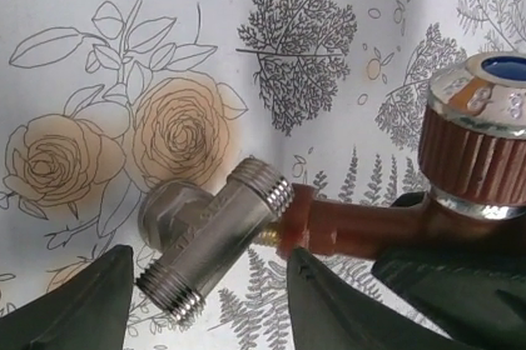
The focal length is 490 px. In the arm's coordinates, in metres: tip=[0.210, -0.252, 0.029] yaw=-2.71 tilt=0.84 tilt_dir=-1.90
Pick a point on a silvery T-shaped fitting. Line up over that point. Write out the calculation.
Silvery T-shaped fitting: at (221, 225)
Where the gripper would land: (207, 255)
Error right in the picture: about -0.001 m
Error up in the picture: about 0.013 m
Picture right, in the arm's axes = (cos(yaw), sin(yaw)) = (cos(-2.71), sin(-2.71)) = (-0.908, -0.418)
Picture up, in the arm's axes = (-sin(yaw), cos(yaw)) = (0.418, -0.908)
Move = error right * picture right + error up * picture up = -0.001 * (-0.908, -0.418) + 0.013 * (0.418, -0.908) = (0.006, -0.011) m
Target = tip + move = (0.210, -0.252) + (0.006, -0.011) = (0.216, -0.263) m
Length of the move = sqrt(0.006^2 + (-0.011)^2) = 0.013 m
Lined up to begin with (within 0.02 m)? 0.013 < 0.02, so yes
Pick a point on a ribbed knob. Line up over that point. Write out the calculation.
Ribbed knob: at (507, 119)
Where the gripper would land: (207, 255)
Error right in the picture: about 0.041 m
Error up in the picture: about 0.046 m
Picture right, in the arm's axes = (cos(yaw), sin(yaw)) = (cos(-2.71), sin(-2.71)) = (-0.908, -0.418)
Picture up, in the arm's axes = (-sin(yaw), cos(yaw)) = (0.418, -0.908)
Move = error right * picture right + error up * picture up = 0.041 * (-0.908, -0.418) + 0.046 * (0.418, -0.908) = (-0.018, -0.059) m
Target = tip + move = (0.210, -0.252) + (-0.018, -0.059) = (0.192, -0.311) m
Length of the move = sqrt((-0.018)^2 + (-0.059)^2) = 0.062 m
Lined up to begin with (within 0.02 m)? 0.062 >= 0.02, so no
